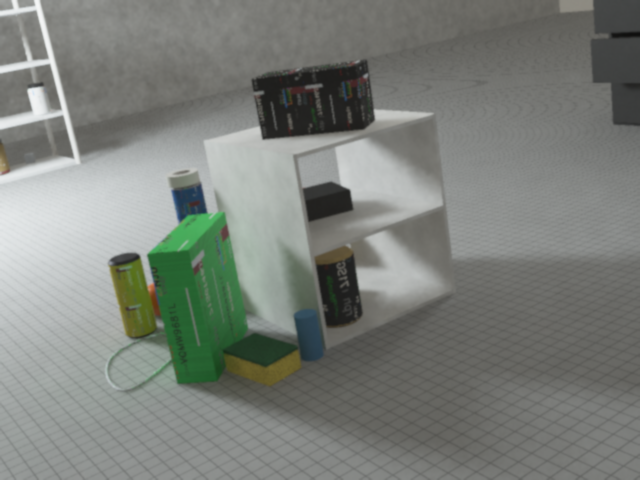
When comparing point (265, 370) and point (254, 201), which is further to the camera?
point (254, 201)

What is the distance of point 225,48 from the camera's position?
4.54 meters

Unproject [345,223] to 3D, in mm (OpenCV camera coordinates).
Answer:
(39, -25, 1238)

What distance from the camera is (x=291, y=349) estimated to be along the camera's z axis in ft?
3.63

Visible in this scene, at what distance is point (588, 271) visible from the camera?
129.0cm

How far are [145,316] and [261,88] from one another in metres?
0.42

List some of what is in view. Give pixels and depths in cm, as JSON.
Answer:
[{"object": "cylinder", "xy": [308, 335], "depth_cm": 112.9}, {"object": "can", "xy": [132, 295], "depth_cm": 129.6}]

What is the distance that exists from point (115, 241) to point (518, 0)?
4667 millimetres

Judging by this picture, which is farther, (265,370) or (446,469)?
(265,370)

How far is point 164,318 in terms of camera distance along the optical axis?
3.634ft

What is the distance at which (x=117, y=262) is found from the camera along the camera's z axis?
128.2 cm

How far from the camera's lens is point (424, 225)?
130.1 cm

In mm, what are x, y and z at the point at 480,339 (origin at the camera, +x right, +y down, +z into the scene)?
(223, 138, 1122)

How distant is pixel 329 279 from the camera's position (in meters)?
1.19

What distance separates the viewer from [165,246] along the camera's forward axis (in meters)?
1.10

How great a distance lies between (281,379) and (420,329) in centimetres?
22.5

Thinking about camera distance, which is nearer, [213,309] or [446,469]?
[446,469]

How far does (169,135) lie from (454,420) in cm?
262.2
